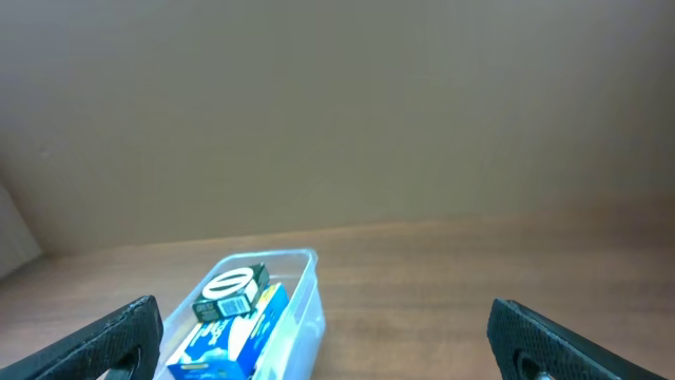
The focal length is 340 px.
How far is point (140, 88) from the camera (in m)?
0.646
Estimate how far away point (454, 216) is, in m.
0.607
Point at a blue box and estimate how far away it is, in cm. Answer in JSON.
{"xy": [218, 352], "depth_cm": 31.0}
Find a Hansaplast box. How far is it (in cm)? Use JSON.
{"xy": [228, 297], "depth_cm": 34.4}
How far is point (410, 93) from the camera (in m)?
0.541
